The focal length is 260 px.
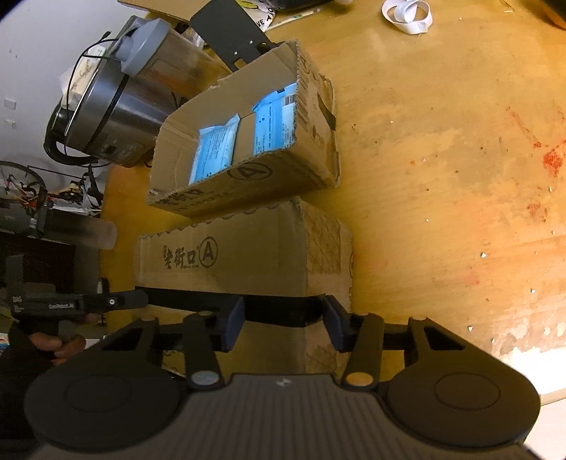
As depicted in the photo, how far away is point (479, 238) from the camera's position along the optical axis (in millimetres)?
162

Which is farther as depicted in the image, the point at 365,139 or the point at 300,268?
the point at 365,139

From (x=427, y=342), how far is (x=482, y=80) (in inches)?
10.01

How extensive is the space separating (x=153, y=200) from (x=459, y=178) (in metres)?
0.325

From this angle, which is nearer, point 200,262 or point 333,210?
point 200,262

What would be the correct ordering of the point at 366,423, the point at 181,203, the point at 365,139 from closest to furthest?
1. the point at 366,423
2. the point at 365,139
3. the point at 181,203

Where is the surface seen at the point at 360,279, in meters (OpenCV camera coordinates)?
(0.063, 0.035, 0.213)

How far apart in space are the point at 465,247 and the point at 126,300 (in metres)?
0.304

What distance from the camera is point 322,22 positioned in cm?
29.5

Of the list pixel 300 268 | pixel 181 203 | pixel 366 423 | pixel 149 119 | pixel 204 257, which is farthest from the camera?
pixel 149 119

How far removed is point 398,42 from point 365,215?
0.702 ft

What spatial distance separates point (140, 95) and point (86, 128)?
4.30 inches

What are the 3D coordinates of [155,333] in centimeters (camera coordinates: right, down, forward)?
(-4.1, 3.0, 7.2)

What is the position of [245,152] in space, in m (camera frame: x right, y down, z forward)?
(-0.047, -0.098, 0.292)

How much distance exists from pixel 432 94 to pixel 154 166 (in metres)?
0.330

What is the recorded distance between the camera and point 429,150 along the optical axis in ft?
0.638

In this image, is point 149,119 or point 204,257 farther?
point 149,119

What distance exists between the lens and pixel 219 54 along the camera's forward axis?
27.9cm

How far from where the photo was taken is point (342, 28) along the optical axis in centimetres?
27.1

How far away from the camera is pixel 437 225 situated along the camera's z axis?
18.4 centimetres

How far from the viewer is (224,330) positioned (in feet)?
0.272

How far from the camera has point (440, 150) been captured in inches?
7.43

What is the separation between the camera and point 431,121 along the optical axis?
19.5cm
